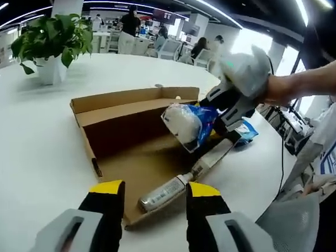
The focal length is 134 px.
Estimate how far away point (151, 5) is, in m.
4.219
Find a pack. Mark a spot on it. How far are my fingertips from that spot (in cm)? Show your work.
Where the fingertips would meet: pixel (153, 171), depth: about 12.4 cm
Pack: pixel (187, 124), depth: about 21.0 cm
Ahead = object depth - fingertip depth = 21.0 - 12.4 = 8.6 cm
Right of the fingertips: about 5.4 cm
Down from the fingertips: about -4.5 cm
Distance = sqrt(ahead^2 + right^2 + down^2) = sqrt(8.6^2 + 5.4^2 + (-4.5)^2) = 11.1 cm
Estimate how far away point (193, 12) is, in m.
4.139
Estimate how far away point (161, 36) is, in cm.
235.5
